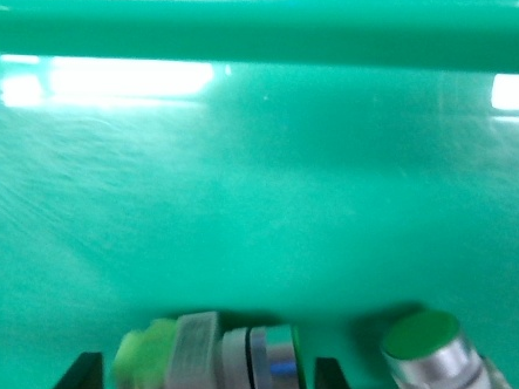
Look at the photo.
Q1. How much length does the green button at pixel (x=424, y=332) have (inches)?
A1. About 1 in

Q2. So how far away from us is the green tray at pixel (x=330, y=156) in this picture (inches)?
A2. About 6 in

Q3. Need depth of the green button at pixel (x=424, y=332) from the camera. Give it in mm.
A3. About 149 mm

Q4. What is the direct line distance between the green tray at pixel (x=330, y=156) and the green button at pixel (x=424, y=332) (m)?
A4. About 0.07 m

